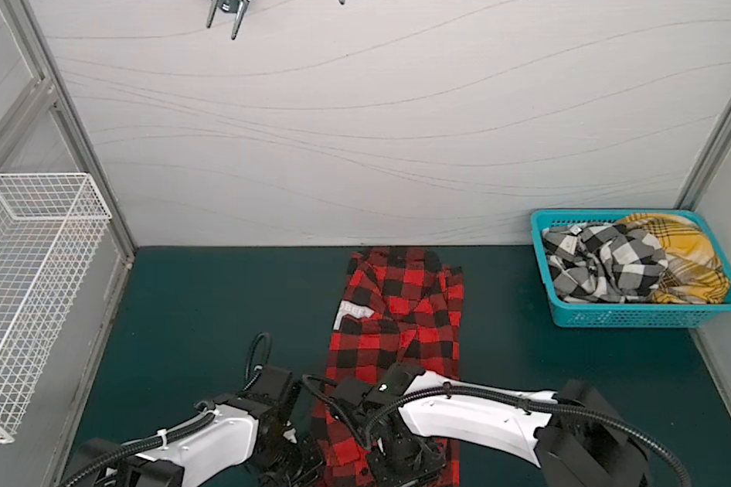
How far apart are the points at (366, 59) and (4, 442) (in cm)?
75.3
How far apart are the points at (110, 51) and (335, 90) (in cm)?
37.5
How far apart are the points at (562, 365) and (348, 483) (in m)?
0.474
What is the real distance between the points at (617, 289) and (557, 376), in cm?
20.3
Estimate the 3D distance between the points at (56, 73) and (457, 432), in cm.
88.9
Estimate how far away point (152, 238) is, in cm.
127.4
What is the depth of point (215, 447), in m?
0.595
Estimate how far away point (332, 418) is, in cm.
77.1
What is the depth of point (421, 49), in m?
0.926
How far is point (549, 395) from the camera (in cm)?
56.4
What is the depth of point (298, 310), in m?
1.110
